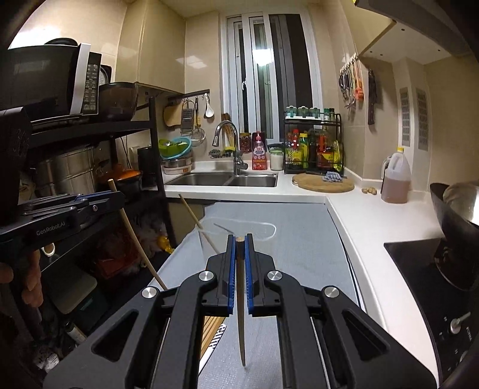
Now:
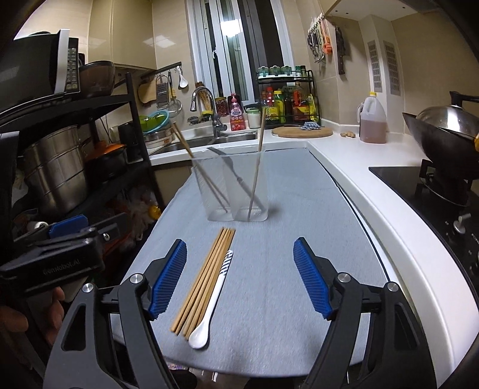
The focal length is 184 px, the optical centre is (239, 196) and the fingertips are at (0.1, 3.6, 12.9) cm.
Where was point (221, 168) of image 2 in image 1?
[225, 236]
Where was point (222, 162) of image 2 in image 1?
[227, 231]
